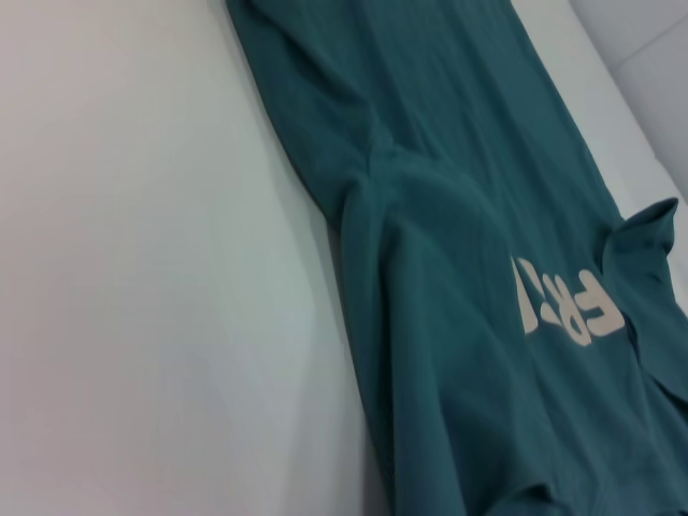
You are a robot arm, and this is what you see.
Question: Which is closer: the shirt at column 452, row 270, the point at column 53, row 161? Format: JSON
Answer: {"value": "point at column 53, row 161"}

Question: Which is closer: the point at column 219, row 186, the point at column 593, row 120? Format: JSON
Answer: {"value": "point at column 219, row 186"}

Question: Which is closer: the point at column 402, row 428, the point at column 646, row 123? Format: JSON
Answer: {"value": "point at column 402, row 428"}

Question: Which is closer: the point at column 611, row 423, the point at column 272, row 354? Format: JSON
Answer: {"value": "point at column 272, row 354"}

